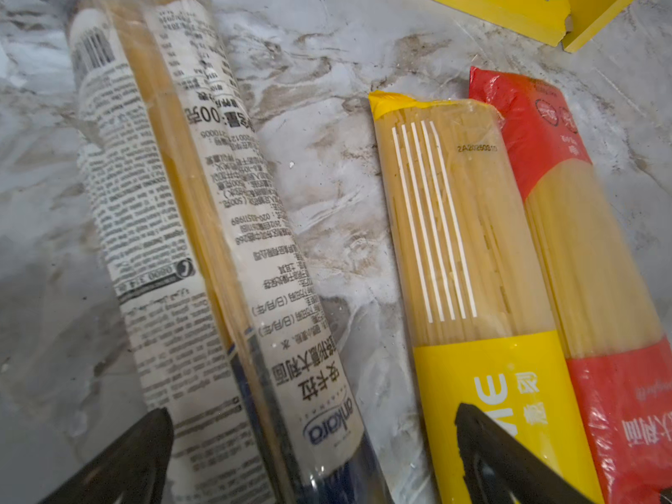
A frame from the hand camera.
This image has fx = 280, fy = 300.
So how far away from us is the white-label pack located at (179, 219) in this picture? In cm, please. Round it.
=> 11
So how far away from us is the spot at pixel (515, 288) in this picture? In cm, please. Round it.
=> 15
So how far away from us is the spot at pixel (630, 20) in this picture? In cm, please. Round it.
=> 35
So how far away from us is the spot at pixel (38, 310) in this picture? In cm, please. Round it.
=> 11
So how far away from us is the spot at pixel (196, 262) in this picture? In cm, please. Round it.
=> 11
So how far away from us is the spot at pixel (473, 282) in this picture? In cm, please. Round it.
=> 15
